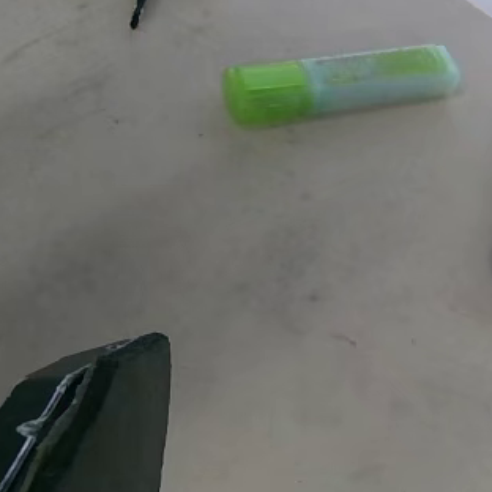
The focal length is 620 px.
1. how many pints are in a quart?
two pints
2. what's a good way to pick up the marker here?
grip it gently across the middle
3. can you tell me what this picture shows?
a green highlighter lies on a smudged greyish surface, with a dark gripper part poking in at the lower left.
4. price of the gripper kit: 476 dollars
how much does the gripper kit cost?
the gripper kit costs 476 dollars.
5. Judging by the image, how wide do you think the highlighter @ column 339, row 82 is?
Around 2.2 centimetres.
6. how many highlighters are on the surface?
there is one highlighter.
